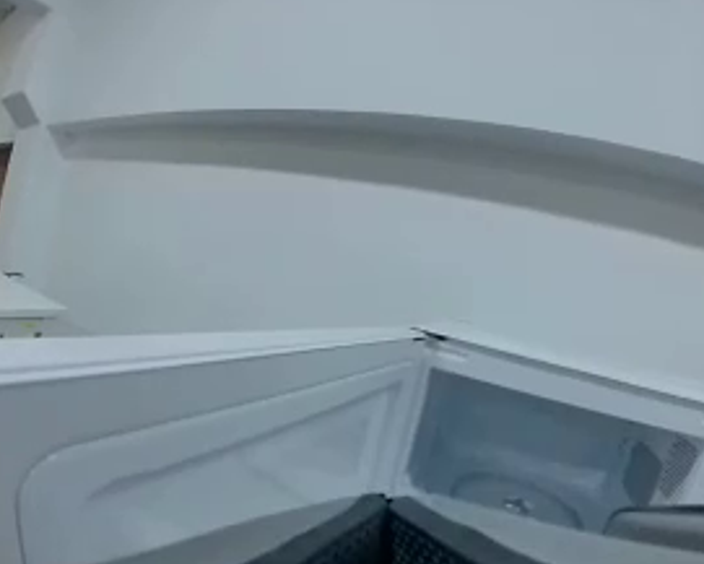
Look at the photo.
Where along the depth axis is the spot at (494, 557), counting from the camera? Answer in a sentence. The picture puts the spot at (494, 557) at a depth of 0.067 metres.
In the actual world, the spot at (185, 128) is how far from the spot at (300, 71)? Answer in a sentence. The Euclidean distance from the spot at (185, 128) to the spot at (300, 71) measures 0.620 metres.
Please give distance of the spot at (248, 375) from the spot at (279, 19). Answer in a sentence. As the crow flies, the spot at (248, 375) to the spot at (279, 19) is 1.414 metres.
depth from camera for the spot at (300, 71)
Answer in a sentence. The picture puts the spot at (300, 71) at a depth of 1.148 metres.
delta depth the spot at (188, 152) vs the spot at (279, 19)? Answer in a sentence. The spot at (188, 152) is more remote from the camera than the spot at (279, 19) by 0.315 metres.
